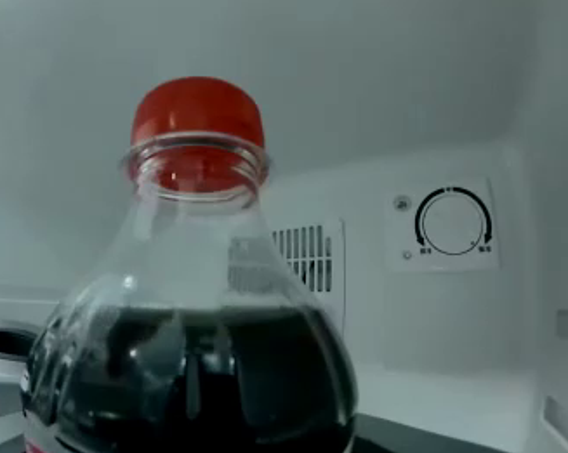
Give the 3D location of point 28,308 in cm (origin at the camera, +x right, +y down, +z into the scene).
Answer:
(-23.0, 7.1, 15.7)

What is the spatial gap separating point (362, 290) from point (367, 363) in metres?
0.044

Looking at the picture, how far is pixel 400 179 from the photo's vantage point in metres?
0.173

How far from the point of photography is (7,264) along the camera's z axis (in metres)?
0.146

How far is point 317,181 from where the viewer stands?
0.196m

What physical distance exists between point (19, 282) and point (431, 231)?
0.324 metres

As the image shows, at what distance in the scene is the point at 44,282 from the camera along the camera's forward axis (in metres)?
0.173

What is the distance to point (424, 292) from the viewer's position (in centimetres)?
15.2

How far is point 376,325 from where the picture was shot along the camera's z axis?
0.514ft

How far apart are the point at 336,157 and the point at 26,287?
285 mm

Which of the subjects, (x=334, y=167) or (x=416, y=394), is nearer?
(x=416, y=394)

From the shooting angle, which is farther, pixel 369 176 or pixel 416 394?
pixel 369 176

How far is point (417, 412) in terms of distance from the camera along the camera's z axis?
13.2 centimetres

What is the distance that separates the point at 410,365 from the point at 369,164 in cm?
12.5

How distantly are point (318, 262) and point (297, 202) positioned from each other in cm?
4.7

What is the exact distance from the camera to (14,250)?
0.152m

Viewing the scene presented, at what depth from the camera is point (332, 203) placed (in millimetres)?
189

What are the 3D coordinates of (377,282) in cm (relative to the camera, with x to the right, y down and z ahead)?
(5.8, 3.2, 16.4)

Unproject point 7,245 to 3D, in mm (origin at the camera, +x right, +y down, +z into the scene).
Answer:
(-238, 7, 147)
